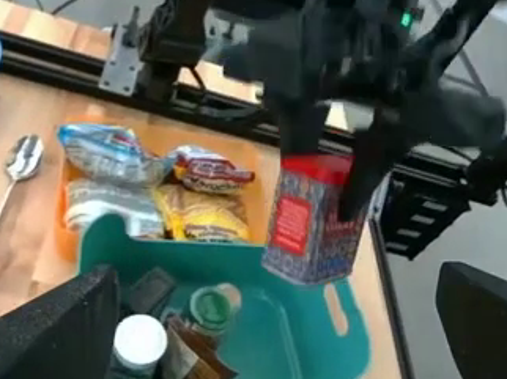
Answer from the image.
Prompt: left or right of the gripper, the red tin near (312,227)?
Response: Going by the photo, right.

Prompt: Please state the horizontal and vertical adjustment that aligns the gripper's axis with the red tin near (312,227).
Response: You'd move 1.6 in to the right and 3.2 in down.

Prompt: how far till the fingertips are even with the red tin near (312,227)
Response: About 8.4 in.

